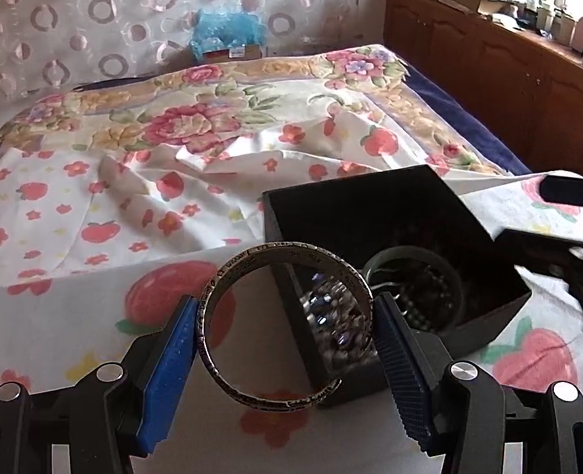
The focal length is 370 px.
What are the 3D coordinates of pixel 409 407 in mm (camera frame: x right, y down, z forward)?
(29, 42, 79)

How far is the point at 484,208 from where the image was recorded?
30.8 centimetres

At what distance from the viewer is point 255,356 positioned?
0.213 meters

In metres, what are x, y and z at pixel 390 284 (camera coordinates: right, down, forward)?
(0.065, 0.032, 0.234)

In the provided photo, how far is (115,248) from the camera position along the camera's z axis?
1.914 ft

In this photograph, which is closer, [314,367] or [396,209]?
[314,367]

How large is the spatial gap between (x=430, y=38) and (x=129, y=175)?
1669 millimetres

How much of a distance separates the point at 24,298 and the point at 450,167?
0.870 m

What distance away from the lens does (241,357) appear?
0.212 meters

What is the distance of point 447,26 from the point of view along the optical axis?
1469mm

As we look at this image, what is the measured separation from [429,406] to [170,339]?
67mm

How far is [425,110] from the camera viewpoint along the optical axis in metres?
1.015

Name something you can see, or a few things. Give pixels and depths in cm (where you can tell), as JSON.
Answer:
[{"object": "silver engraved cuff bangle", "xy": [288, 256]}, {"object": "black jewelry box", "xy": [348, 196], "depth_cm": 24.7}, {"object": "pale green bangle", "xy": [413, 265]}, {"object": "wooden cabinet", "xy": [526, 89], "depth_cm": 117.9}]

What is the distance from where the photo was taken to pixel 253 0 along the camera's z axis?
164.0 cm

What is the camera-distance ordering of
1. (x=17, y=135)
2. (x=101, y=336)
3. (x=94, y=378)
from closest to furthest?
(x=94, y=378), (x=101, y=336), (x=17, y=135)

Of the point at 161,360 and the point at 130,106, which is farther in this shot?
the point at 130,106

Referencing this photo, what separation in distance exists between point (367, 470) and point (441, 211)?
0.580 feet

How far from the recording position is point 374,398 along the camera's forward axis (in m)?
0.194
